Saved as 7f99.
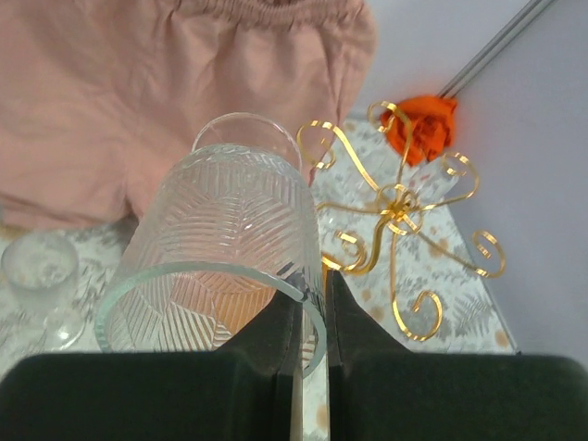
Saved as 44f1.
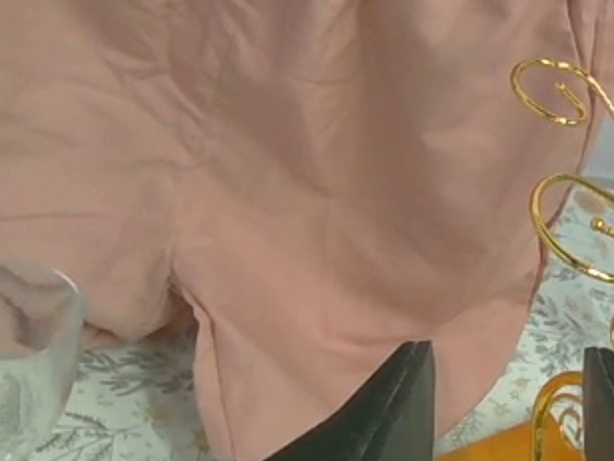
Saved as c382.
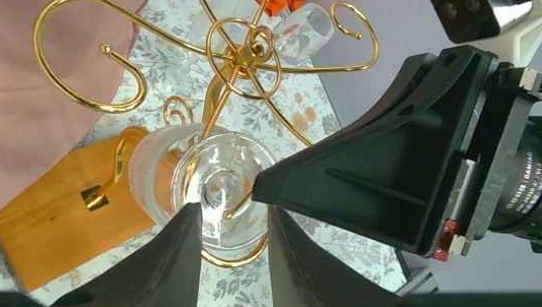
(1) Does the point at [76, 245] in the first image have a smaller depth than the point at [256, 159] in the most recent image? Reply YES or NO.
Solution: NO
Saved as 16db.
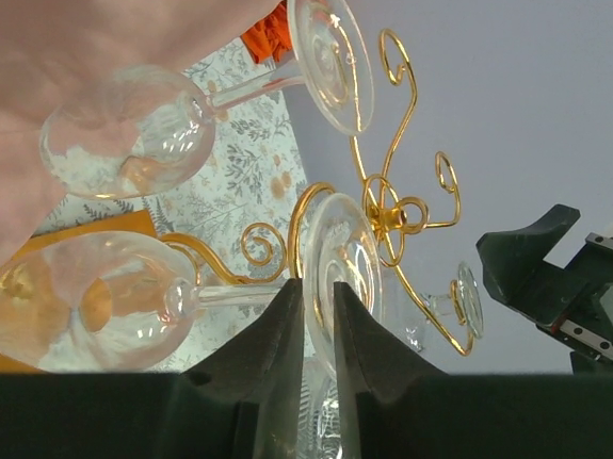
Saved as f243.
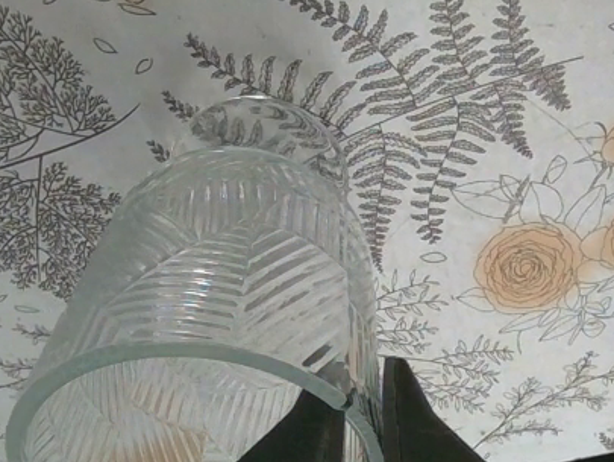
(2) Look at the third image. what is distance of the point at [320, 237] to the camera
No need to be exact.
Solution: 72 cm
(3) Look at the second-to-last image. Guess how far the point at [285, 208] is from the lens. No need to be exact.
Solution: 79 cm
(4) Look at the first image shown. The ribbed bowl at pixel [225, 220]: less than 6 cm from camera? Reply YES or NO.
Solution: NO
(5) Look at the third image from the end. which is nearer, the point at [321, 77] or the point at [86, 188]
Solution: the point at [86, 188]
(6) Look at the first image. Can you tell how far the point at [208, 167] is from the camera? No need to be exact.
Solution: 14 cm
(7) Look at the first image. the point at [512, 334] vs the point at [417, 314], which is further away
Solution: the point at [512, 334]
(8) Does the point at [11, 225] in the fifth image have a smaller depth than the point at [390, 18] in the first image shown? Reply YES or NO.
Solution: YES
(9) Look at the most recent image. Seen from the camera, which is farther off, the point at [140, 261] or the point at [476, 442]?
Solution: the point at [476, 442]
